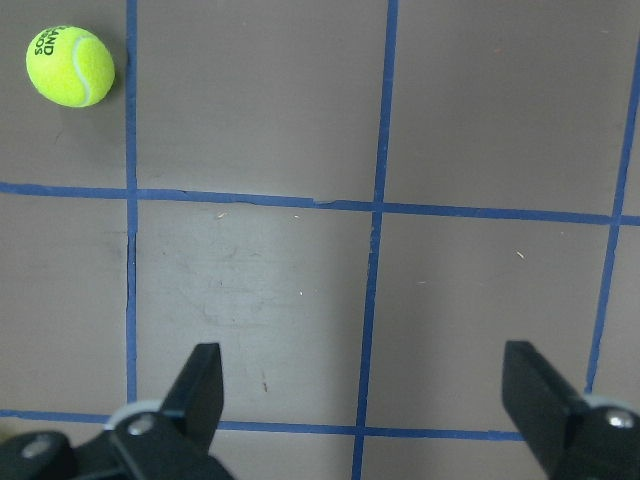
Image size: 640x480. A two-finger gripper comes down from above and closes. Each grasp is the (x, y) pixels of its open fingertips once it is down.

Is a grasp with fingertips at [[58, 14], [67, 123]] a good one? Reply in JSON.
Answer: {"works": true}

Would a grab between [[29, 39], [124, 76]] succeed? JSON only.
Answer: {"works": true}

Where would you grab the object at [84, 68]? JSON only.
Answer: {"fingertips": [[59, 116], [90, 18]]}

